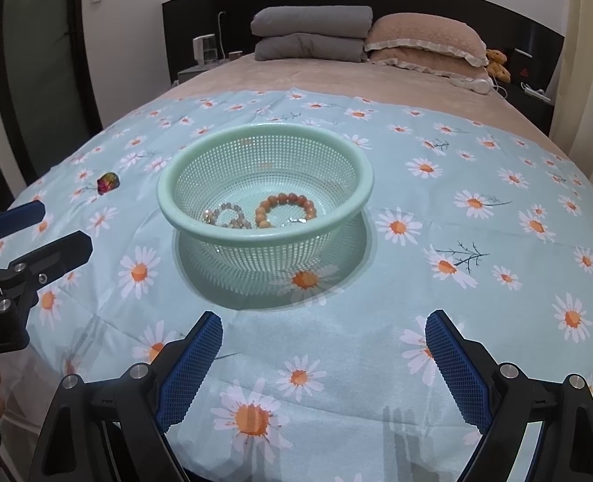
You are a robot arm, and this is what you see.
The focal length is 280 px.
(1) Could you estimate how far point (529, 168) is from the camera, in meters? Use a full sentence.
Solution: Measured from the camera, point (529, 168) is 0.400 m away.
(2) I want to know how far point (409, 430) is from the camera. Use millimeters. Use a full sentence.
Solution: The z-distance from the camera to point (409, 430) is 156 mm.
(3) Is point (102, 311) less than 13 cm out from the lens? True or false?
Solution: False.
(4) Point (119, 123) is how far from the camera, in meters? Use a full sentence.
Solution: Point (119, 123) is at a depth of 0.666 m.
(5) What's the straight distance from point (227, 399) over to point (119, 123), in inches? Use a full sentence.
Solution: The straight-line distance between point (227, 399) and point (119, 123) is 33.0 in.
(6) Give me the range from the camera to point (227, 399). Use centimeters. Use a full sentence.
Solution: In this image, the depth of point (227, 399) is roughly 18.5 cm.
